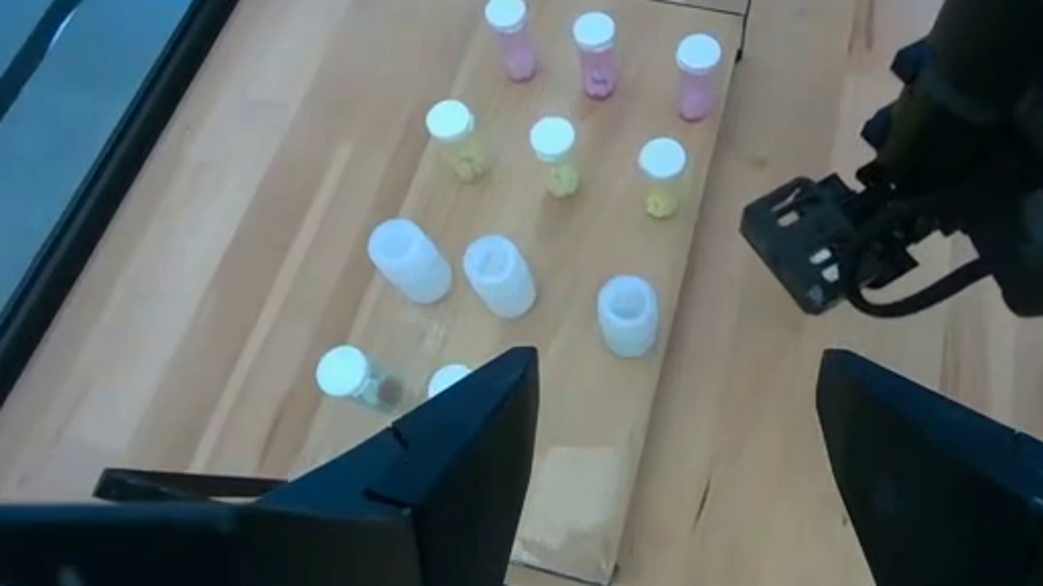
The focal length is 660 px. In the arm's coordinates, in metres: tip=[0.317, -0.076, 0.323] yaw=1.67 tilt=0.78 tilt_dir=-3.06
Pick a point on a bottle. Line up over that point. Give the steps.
Bottle: at (506, 7)
Spot straight below the gripper: (633, 524)
Gap right in the image ≈ -0.082 m
Gap up in the image ≈ 0.309 m
Image right, in the arm's axes = (cos(yaw), sin(yaw)) = (cos(1.67), sin(1.67)) = (-0.099, 0.995)
Image up, in the arm's axes = (-sin(yaw), cos(yaw)) = (-0.995, -0.099)
Move = gap right × image right + gap up × image up = -0.082 × (-0.099, 0.995) + 0.309 × (-0.995, -0.099) = (-0.299, -0.112) m
Target = tip + move = (0.317, -0.076) + (-0.299, -0.112) = (0.018, -0.188) m
Length of the move = √((-0.299)² + (-0.112)²) = 0.319 m
Lined up to begin with (within 0.02 m)? 0.319 ≥ 0.02, so no
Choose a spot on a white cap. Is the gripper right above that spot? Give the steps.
White cap: at (593, 27)
Spot straight below the gripper: (633, 524)
Gap right in the image ≈ -0.024 m
Gap up in the image ≈ 0.291 m
Image right, in the arm's axes = (cos(yaw), sin(yaw)) = (cos(1.67), sin(1.67)) = (-0.099, 0.995)
Image up, in the arm's axes = (-sin(yaw), cos(yaw)) = (-0.995, -0.099)
Move = gap right × image right + gap up × image up = -0.024 × (-0.099, 0.995) + 0.291 × (-0.995, -0.099) = (-0.287, -0.053) m
Target = tip + move = (0.317, -0.076) + (-0.287, -0.053) = (0.030, -0.129) m
Length of the move = √((-0.287)² + (-0.053)²) = 0.292 m
Lined up (within 0.02 m)? 0.292 ≥ 0.02, so no
